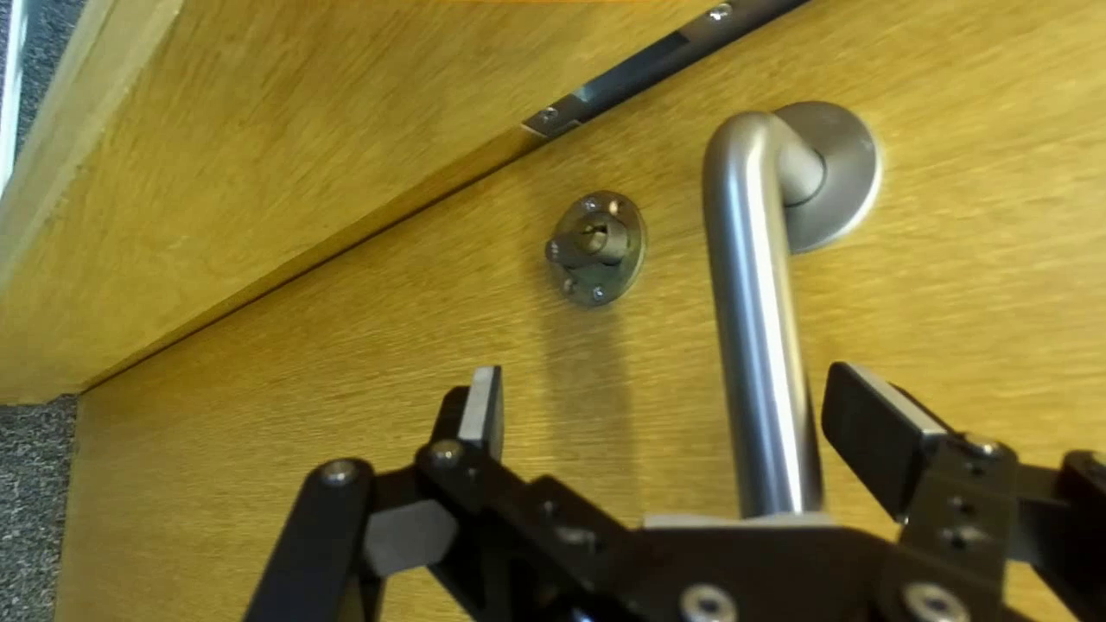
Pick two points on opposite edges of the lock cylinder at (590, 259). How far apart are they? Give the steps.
Actual span ≈ 4.6 cm
Endpoints: (571, 300), (622, 195)
Span in the image = sqrt((622 - 571)^2 + (300 - 195)^2) = 117 px
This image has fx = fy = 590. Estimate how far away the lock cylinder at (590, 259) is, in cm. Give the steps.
Depth = focal length * actual span / span in the image = 590 * 4.6 / 117 = 23.2 cm
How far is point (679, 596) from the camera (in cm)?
7.2
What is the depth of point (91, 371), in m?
0.632
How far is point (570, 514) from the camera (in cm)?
8.9
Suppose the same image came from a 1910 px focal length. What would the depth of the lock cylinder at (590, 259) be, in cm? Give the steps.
Depth = focal length * actual span / span in the image = 1910 * 4.6 / 117 = 75.1 cm
